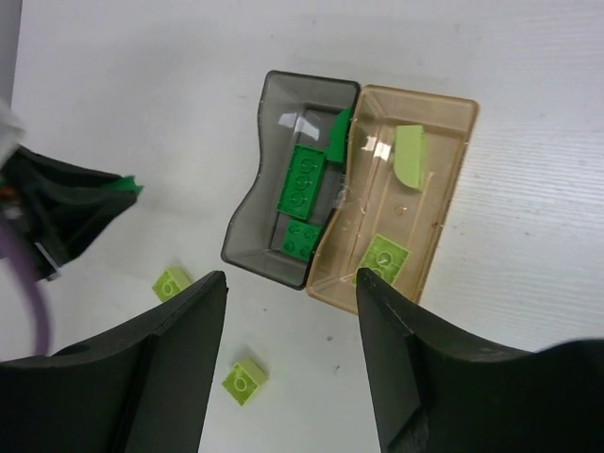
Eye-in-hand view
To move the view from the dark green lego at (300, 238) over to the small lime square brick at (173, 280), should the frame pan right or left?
Left.

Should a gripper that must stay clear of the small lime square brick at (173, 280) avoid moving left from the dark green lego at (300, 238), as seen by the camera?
Yes.

